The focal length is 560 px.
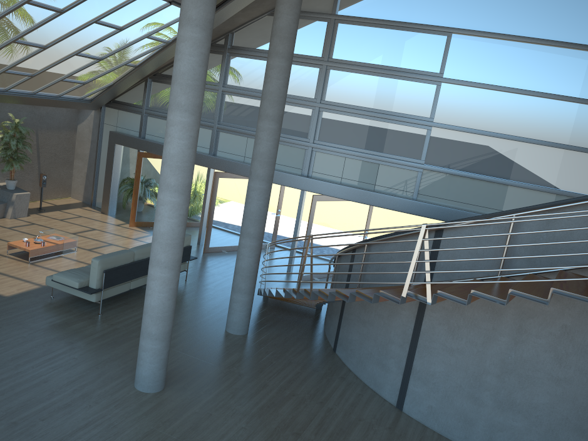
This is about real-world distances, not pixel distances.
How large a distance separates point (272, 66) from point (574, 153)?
21.0 feet

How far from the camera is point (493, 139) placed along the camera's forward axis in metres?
11.1

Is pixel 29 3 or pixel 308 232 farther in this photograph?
pixel 308 232

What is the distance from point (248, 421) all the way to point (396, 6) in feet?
28.3

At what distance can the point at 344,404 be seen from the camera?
24.3ft

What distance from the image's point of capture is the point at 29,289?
30.7 feet

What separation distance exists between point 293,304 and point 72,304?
13.2ft

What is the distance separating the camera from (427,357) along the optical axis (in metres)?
7.20

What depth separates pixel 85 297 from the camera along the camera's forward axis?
8838mm

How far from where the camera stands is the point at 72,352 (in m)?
7.52

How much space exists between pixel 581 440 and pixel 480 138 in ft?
21.1

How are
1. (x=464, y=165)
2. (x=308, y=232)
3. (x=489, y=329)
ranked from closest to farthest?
(x=489, y=329), (x=464, y=165), (x=308, y=232)

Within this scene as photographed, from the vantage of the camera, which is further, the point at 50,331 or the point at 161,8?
the point at 161,8

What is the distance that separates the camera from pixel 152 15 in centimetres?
1070

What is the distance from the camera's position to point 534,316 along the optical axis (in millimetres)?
6334

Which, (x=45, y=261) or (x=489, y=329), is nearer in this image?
(x=489, y=329)

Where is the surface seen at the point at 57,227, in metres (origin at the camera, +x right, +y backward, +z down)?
(-5.64, -13.24, 0.17)

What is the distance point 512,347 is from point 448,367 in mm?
861

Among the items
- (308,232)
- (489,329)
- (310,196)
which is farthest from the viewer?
(310,196)

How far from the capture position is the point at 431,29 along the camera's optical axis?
11.1 m

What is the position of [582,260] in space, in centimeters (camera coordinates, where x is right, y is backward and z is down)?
(313, -604, 44)

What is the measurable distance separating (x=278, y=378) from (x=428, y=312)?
230 cm

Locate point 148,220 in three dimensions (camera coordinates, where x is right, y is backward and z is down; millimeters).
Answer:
(-3854, -14706, -9)
